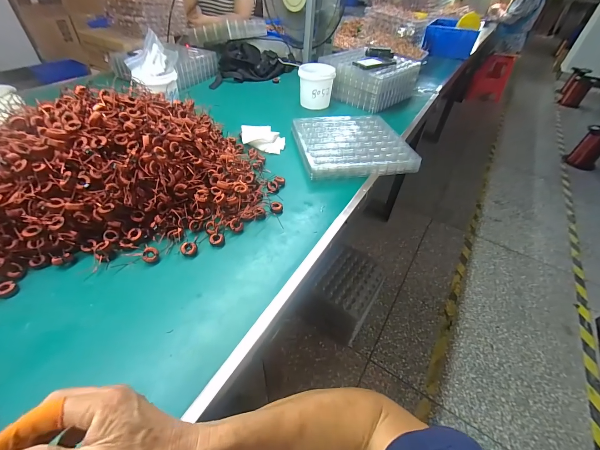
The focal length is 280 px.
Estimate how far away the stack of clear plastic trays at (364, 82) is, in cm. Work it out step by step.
Edge pixels: (318, 61), (415, 86)
Real span ≈ 39.9 cm
Span in pixels = √((415 - 318)² + (86 - 61)²) = 100 px
Distance = focal length × real span / span in pixels = 280 × 39.9 / 100 = 111.7 cm
